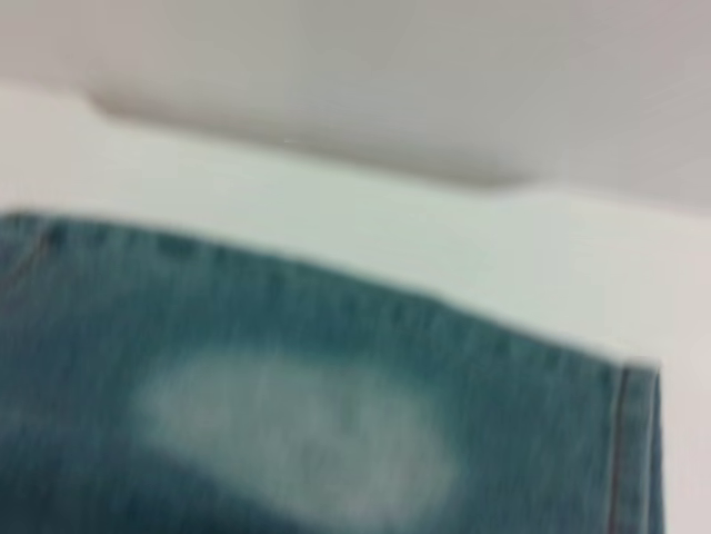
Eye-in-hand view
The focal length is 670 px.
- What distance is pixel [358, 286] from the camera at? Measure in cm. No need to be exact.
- 40 cm.
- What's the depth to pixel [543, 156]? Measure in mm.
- I'd say 458 mm.
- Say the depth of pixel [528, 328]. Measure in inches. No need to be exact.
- I'd say 15 in.
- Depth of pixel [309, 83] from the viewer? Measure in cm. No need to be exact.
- Maybe 48 cm.
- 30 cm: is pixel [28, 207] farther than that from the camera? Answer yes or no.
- yes
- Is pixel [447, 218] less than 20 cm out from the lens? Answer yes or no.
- no
